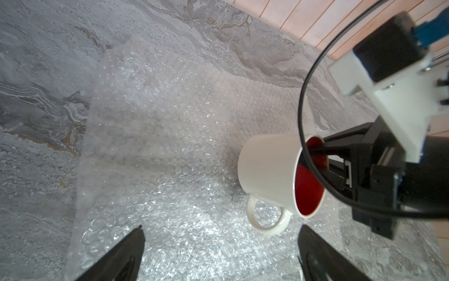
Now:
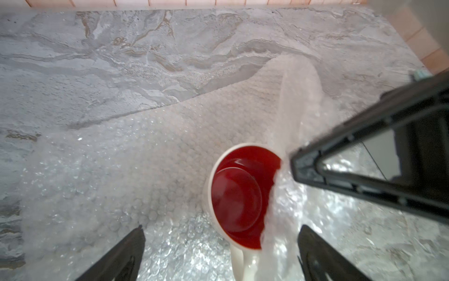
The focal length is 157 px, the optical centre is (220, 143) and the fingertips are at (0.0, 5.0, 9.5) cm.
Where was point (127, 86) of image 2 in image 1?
[210, 61]
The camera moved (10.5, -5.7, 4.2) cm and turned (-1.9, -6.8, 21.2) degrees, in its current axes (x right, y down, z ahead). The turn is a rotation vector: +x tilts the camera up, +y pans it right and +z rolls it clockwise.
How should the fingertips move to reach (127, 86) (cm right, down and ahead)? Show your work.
In image 1: (210, 61)
Lens distortion: small
Without the rotation = (210, 61) rotated by (1.9, 6.8, -21.2) degrees = (198, 61)
Parallax in x = 198 - 127 = 71 px
Pixels from centre = 198 - 220 = -22 px
Depth = (focal length × move right - pixels from centre × move ahead) / parallax = (157 × 10.5 - (-22) × 4.2) / 71 = (1648.5 - (-92.4)) / 71 = 1740.9 / 71 = 24.5 cm
Right of the camera ≈ -14.6 cm
Down from the camera ≈ -8.2 cm
Offset = (right, down, depth) - fingertips = (-14.6, -8.2, 24.5) - (0.0, 5.0, 9.5) = (-14.6, -13.2, 15.0) cm
Between the fingers? no
